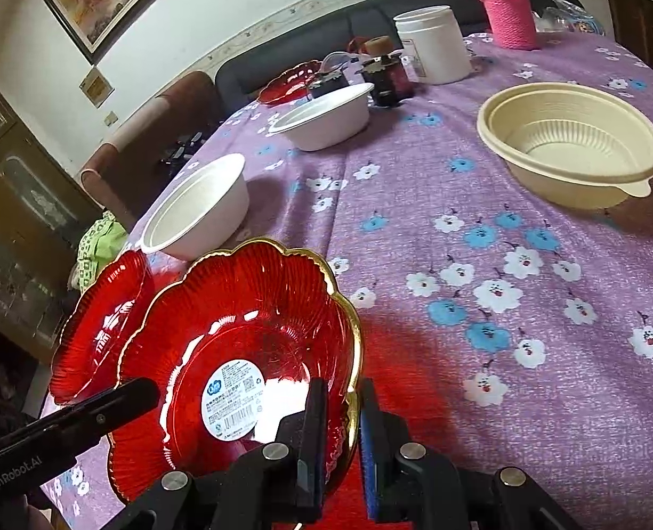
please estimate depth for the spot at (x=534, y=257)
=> About 17.2 cm.
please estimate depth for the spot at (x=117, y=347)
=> About 24.2 cm.
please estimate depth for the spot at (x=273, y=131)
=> About 34.7 cm.
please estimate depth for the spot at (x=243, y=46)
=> About 156.0 cm.
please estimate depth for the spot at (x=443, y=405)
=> About 14.5 cm.
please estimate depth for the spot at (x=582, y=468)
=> About 9.0 cm.
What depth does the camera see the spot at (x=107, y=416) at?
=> About 12.3 cm.
